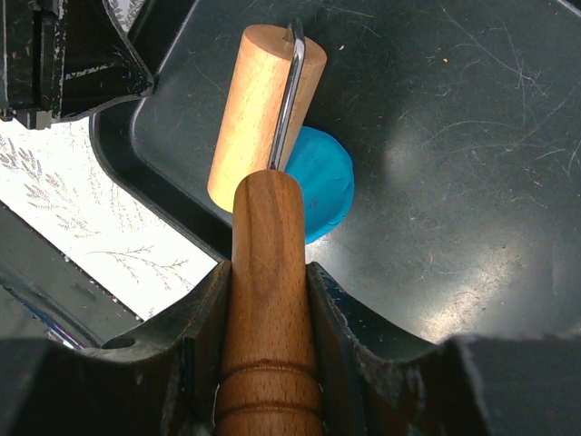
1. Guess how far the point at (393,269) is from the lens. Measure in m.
~0.255 m.
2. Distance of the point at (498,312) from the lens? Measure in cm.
~25.1 cm.
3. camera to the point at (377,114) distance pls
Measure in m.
~0.235 m.
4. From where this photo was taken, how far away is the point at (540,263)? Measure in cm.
~24.0 cm.
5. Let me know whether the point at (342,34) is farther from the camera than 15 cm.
Yes.
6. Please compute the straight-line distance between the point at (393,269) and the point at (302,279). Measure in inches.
~5.6 in.
